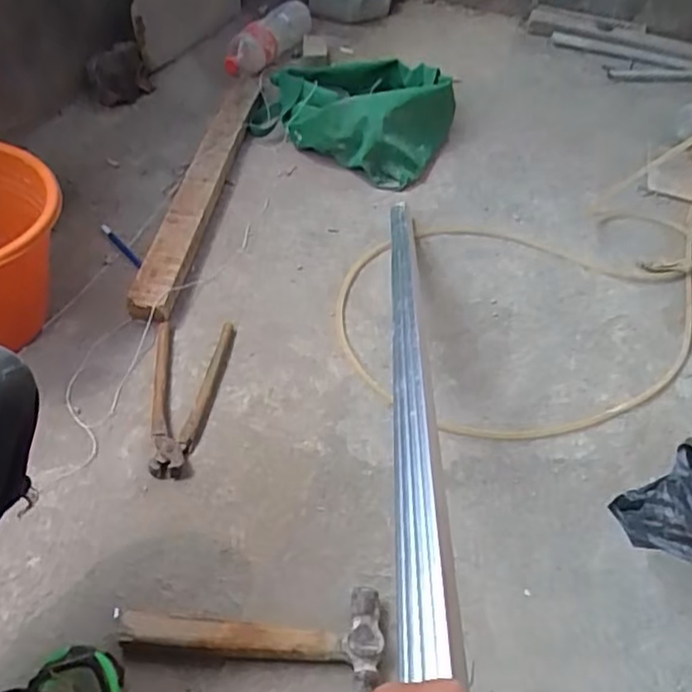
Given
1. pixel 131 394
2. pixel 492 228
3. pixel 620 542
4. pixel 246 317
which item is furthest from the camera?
pixel 492 228

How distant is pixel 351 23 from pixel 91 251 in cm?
102.6

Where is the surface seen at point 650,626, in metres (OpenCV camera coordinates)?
(0.319, 0.293, 0.692)

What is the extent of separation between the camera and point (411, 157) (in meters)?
1.214

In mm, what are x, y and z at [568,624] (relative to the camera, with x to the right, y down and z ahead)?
(231, 290, 688)

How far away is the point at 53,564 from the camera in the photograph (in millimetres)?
700

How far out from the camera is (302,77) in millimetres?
1312

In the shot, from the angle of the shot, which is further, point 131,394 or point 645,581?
point 131,394

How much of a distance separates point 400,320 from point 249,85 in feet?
3.116

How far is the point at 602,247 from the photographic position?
1.106 meters

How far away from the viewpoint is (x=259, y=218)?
114.0 centimetres

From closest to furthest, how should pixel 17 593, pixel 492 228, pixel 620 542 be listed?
pixel 17 593
pixel 620 542
pixel 492 228

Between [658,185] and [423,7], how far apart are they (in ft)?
2.580

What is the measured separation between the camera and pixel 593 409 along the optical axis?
877 mm

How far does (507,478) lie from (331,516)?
0.223m

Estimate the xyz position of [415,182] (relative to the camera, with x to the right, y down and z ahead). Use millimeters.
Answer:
(124, -293, 1183)

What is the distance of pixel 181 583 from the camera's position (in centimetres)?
69.8

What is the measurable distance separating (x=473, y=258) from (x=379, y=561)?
1.755 ft

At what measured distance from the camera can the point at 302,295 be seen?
1.019m

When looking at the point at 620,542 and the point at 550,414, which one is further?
the point at 550,414

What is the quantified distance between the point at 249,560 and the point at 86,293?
0.515 metres

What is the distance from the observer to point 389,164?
1195 mm

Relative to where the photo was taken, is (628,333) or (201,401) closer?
(201,401)
